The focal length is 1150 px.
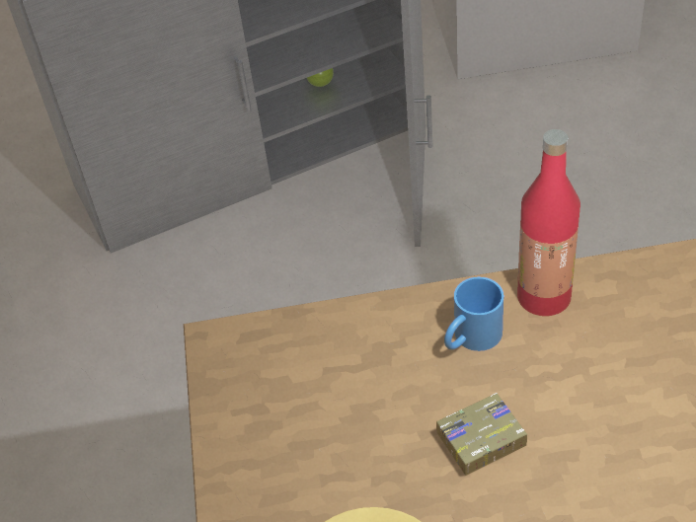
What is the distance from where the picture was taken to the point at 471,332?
1543mm

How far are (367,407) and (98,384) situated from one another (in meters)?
1.114

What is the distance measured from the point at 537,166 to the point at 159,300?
38.24 inches

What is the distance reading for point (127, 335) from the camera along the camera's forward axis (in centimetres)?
256.8

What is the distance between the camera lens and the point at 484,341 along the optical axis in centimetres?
155.6

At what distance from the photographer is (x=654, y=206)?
2698 mm

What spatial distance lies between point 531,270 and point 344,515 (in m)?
0.416

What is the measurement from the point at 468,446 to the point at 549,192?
335 millimetres

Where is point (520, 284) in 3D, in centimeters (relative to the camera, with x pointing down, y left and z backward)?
(3.3, -23.9, -159.0)

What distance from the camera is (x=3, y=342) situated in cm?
258.2

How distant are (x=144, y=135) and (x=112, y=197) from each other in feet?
0.579

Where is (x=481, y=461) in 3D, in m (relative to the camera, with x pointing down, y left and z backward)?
(0.251, -0.167, -1.436)

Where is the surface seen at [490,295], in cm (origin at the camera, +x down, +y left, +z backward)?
(4.7, -19.5, -157.2)

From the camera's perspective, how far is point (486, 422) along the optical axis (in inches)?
57.51

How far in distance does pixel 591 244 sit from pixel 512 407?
1.203 metres

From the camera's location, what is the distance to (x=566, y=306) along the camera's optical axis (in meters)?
1.604

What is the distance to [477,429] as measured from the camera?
1.455 m

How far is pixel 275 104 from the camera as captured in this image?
2.818m
